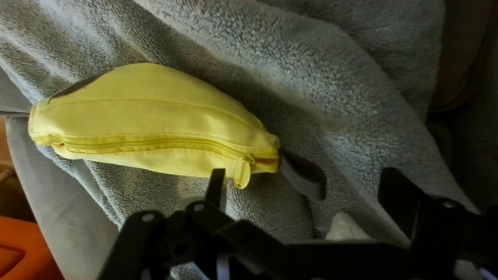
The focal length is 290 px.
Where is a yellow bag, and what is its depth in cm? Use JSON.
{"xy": [142, 118], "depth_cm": 18.9}
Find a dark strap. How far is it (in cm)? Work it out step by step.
Pixel: (303, 173)
Opposite edges: (280, 160), (325, 190)
Span in the image = sqrt((325 - 280)**2 + (190 - 160)**2) = 54 px
Real span ~ 3.2 cm
Distance = focal length * real span / span in the image = 290 * 3.2 / 54 = 17.2 cm
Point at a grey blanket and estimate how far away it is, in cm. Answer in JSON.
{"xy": [324, 63], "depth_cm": 15.1}
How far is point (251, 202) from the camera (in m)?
0.210
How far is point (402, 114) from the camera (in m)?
0.161
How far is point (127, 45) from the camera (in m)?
0.217
